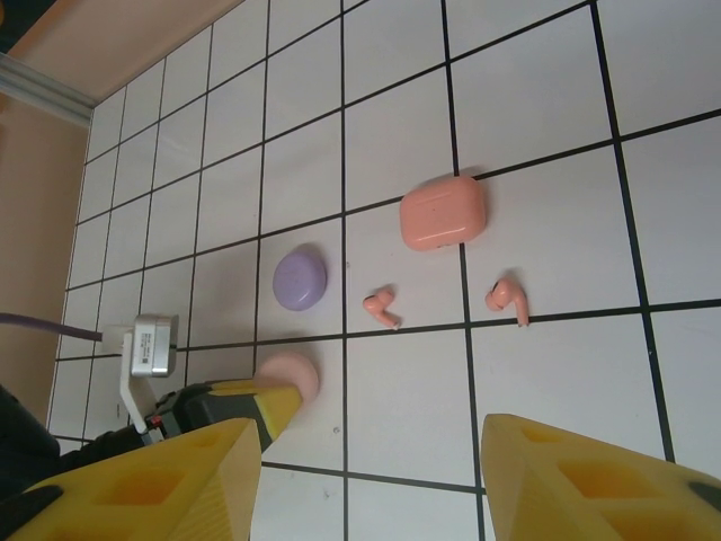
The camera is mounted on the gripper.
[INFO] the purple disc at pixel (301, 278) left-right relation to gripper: left
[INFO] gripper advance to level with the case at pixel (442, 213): 0.212 meters
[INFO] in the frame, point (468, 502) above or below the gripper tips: below
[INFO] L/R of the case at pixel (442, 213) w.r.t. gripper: right
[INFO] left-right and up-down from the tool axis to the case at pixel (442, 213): right: 0.051 meters, then down: 0.022 meters
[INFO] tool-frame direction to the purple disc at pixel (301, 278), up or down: down
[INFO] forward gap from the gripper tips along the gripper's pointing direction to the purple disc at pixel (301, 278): 0.249 meters
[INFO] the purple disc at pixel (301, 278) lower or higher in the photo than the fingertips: higher
